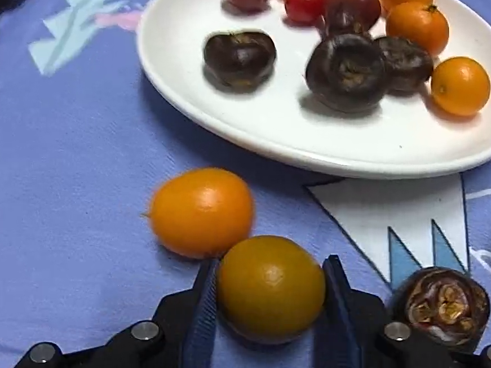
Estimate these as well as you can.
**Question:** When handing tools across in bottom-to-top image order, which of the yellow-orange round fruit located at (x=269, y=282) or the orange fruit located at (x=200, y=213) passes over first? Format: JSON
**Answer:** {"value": "the yellow-orange round fruit"}

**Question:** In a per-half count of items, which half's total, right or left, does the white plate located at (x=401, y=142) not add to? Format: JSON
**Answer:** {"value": "left"}

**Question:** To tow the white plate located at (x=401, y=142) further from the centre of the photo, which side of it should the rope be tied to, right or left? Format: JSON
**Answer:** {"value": "right"}

